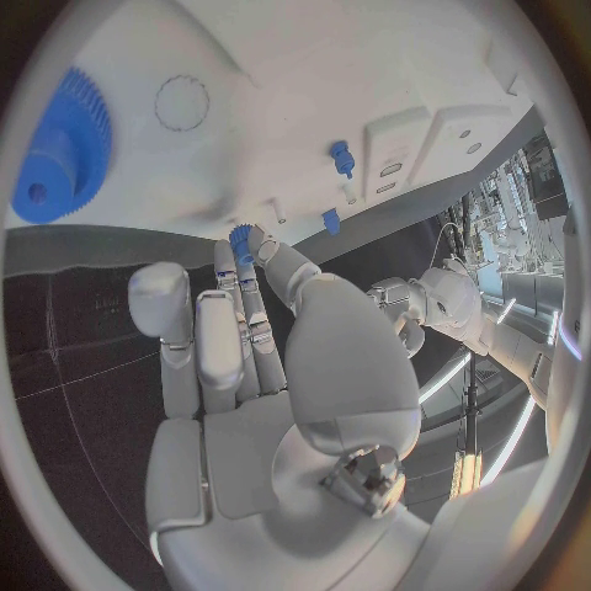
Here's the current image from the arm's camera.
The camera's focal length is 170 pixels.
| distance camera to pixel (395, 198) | 8.9 in |
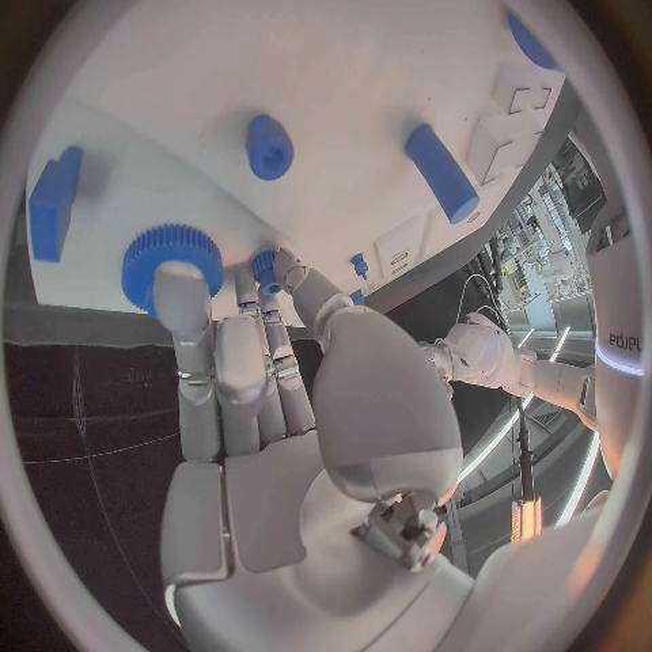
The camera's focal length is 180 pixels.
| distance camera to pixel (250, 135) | 1.7 in |
